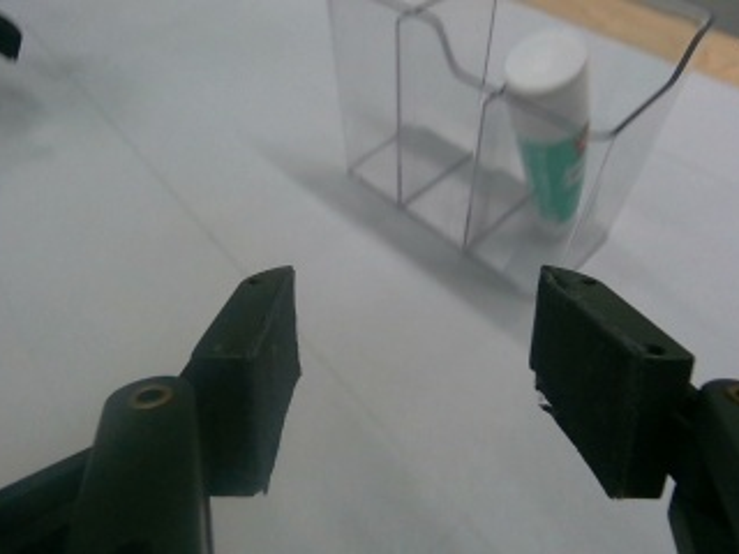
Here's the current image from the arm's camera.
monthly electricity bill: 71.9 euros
Prompt: Pixel [719, 176] and pixel [516, 481]: which one is nearer to the camera?
Response: Pixel [516, 481].

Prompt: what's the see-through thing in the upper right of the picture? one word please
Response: organizer

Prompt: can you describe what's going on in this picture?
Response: two dark gripper jaws are open over a white surface. beyond them, toward the upper right, is a clear plastic organizer with a white and green tube standing in it. the picture is a bit blurry.

Prompt: What's the z-distance of the tube at [553, 139] from the camera?
Response: 0.164 m.

Prompt: Does the organizer at [437, 139] fall at a range of less than 0.1 m from the camera?
Response: No.

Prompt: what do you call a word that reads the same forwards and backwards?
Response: it's called a palindrome.

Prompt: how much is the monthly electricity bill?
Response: 71.9 euros

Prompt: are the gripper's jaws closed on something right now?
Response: no, the jaws are open with nothing between them.

